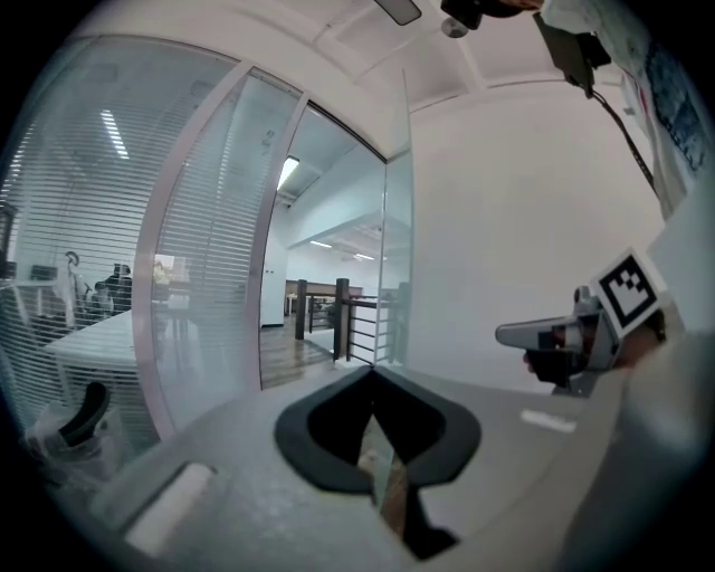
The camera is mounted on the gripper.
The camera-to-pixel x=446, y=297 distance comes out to 98.0 centimeters.
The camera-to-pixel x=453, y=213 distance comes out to 96.7 centimeters.
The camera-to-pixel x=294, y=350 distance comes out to 258.4 centimeters.
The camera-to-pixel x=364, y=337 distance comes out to 217.4 centimeters.
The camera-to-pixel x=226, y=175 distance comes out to 50.5 centimeters.
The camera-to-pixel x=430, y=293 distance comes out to 105.5 centimeters.
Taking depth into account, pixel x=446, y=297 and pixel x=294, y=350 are 249.8 centimeters apart.
